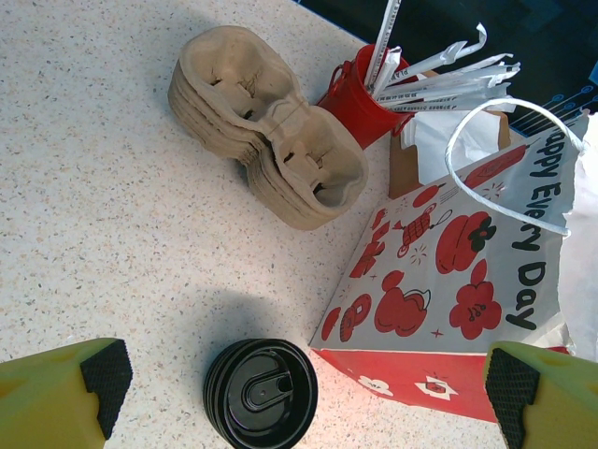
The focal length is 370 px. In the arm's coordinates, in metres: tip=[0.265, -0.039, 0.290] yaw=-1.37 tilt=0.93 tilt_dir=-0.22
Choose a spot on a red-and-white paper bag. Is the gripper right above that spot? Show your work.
Red-and-white paper bag: pixel (449, 276)
Spot straight below the gripper: (153, 354)
Offset right in the image ≈ 0.179 m
Offset up in the image ≈ 0.057 m
Image right, in the arm's axes = (cos(yaw), sin(yaw)) = (cos(-1.37), sin(-1.37)) = (0.199, -0.980)
Image up, in the arm's axes = (-sin(yaw), cos(yaw)) = (0.980, 0.199)
Move = offset right × image right + offset up × image up = 0.179 × (0.199, -0.980) + 0.057 × (0.980, 0.199) = (0.091, -0.164) m
New position = tip + move = (0.265, -0.039) + (0.091, -0.164) = (0.356, -0.203) m
Distance to move = √(0.091² + (-0.164)²) = 0.188 m
Lined up (within 0.02 m)? 0.188 ≥ 0.02, so no
